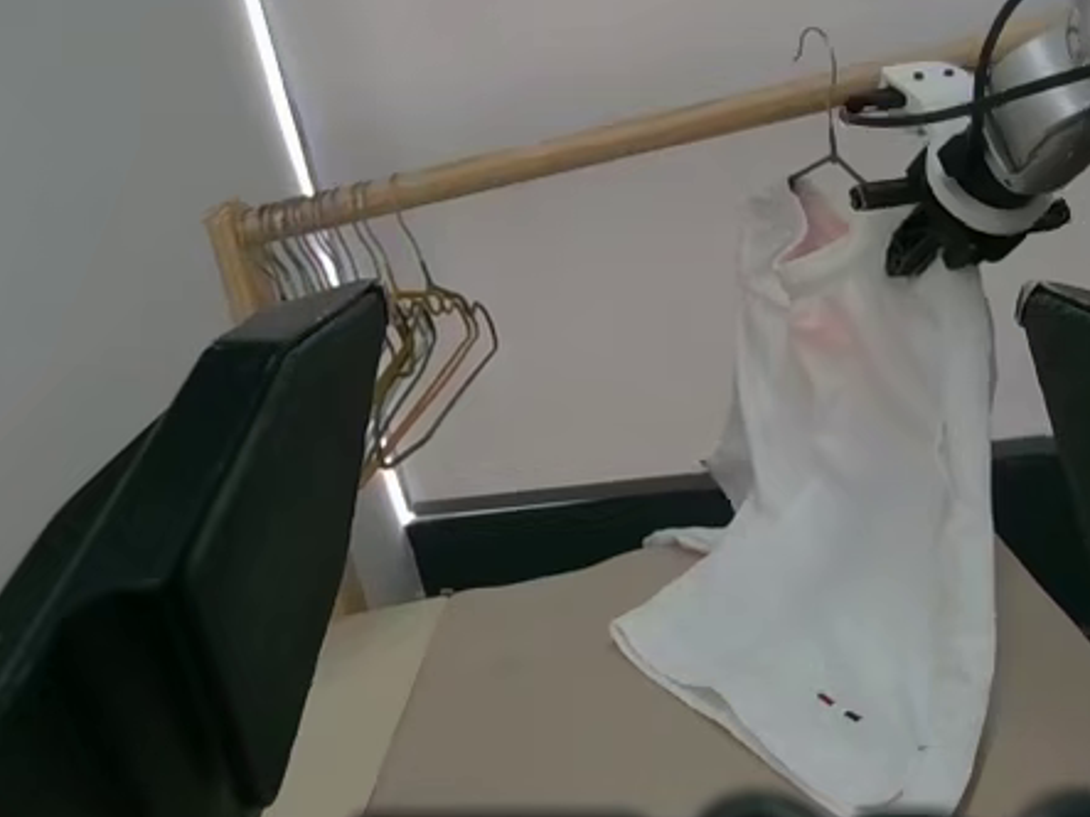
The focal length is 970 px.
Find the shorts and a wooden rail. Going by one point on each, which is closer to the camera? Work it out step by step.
Shorts: at (847, 535), depth ≈ 61.8 cm
Wooden rail: at (567, 156), depth ≈ 77.6 cm
Compare the depths: 61.8 < 77.6
Answer: shorts
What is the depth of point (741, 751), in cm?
48.7
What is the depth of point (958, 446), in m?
0.57
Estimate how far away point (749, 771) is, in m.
0.47
